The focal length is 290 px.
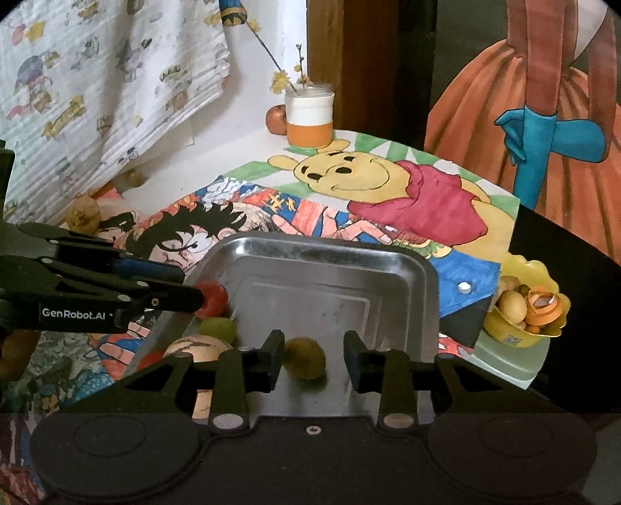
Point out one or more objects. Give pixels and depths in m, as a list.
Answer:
- green grape-like fruit [217,328]: 0.191 m
- reddish apple [276,119]: 0.483 m
- yellow bowl [523,303]: 0.422 m
- brownish-green round fruit [305,357]: 0.162 m
- pale round fruit [198,347]: 0.147 m

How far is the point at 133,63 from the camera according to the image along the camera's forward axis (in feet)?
0.91

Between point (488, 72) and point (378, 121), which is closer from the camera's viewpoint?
point (488, 72)

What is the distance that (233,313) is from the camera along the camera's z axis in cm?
22.1

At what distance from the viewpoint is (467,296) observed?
0.21m

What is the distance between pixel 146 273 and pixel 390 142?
1.408 feet

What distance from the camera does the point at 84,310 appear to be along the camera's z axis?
0.10 metres

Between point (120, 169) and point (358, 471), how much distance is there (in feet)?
1.50

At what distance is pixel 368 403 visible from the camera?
0.16 metres

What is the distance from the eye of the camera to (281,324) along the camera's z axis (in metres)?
0.21

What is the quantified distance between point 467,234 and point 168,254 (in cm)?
32.0

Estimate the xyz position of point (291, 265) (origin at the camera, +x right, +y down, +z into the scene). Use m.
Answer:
(-0.019, -0.002, 0.255)

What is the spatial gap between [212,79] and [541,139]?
620 mm

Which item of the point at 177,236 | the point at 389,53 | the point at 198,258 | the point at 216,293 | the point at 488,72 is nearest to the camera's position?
the point at 216,293

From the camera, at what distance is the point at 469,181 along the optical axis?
1.232 ft

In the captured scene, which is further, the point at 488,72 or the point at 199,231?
the point at 488,72

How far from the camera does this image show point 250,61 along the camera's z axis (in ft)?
1.42

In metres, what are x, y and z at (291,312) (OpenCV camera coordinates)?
(-0.017, 0.034, 0.218)
